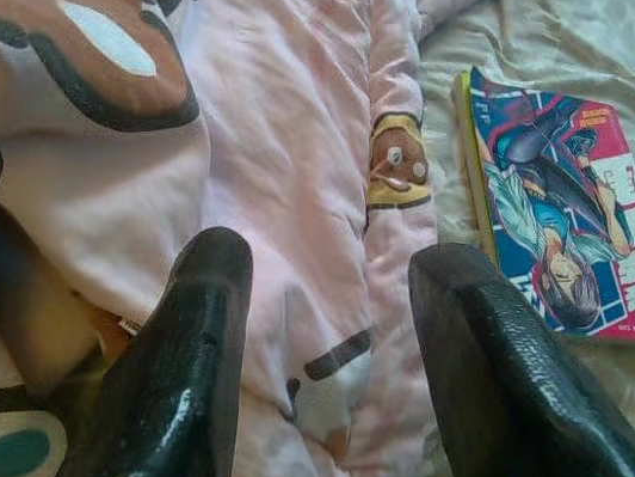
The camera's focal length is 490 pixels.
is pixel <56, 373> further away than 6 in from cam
Yes

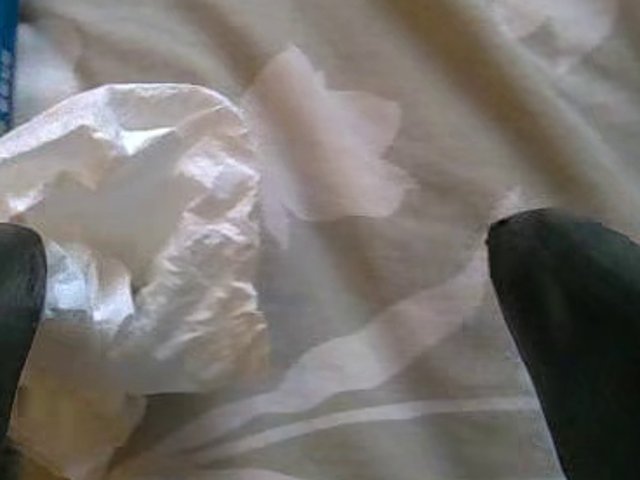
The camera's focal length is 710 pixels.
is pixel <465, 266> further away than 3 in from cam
Yes

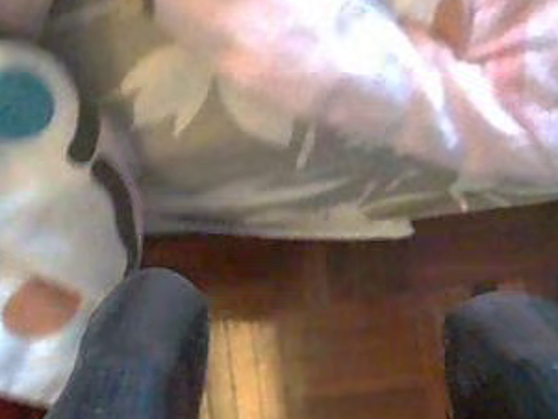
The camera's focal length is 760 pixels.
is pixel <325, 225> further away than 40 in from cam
No

